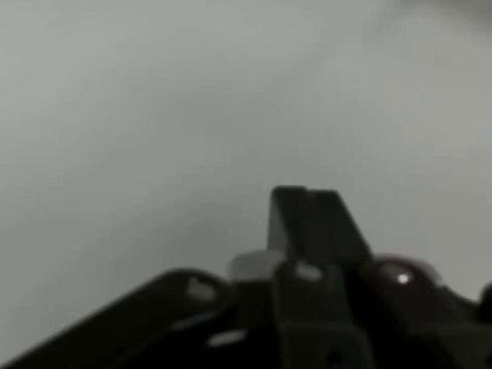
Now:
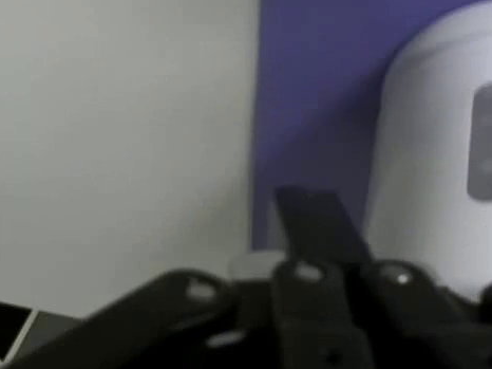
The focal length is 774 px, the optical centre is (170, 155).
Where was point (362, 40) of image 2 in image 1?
out of view
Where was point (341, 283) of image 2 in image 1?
on the gripper
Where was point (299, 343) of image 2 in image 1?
on the gripper
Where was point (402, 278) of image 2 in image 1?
on the gripper
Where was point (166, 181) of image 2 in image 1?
out of view
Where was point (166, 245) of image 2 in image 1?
out of view
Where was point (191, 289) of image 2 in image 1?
on the gripper
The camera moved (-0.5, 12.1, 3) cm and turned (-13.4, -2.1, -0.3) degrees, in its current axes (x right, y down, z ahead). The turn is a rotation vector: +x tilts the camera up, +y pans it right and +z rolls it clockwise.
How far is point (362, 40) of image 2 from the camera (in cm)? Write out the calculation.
Same point in image 1: out of view, so can't triangulate
Estimated depth ≈ 41.8 cm
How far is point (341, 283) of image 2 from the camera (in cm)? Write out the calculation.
Same point in image 1: it moves with the camera, so can't triangulate
Estimated depth ≈ 12.6 cm
